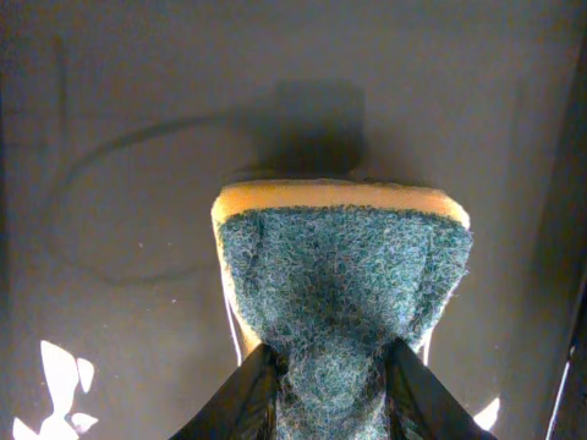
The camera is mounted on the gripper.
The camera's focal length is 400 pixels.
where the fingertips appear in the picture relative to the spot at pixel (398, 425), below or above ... above
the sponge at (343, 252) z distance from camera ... 0.08 meters
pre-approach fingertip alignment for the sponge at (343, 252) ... right 0.00 meters, then up 0.03 meters
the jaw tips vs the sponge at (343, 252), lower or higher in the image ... lower
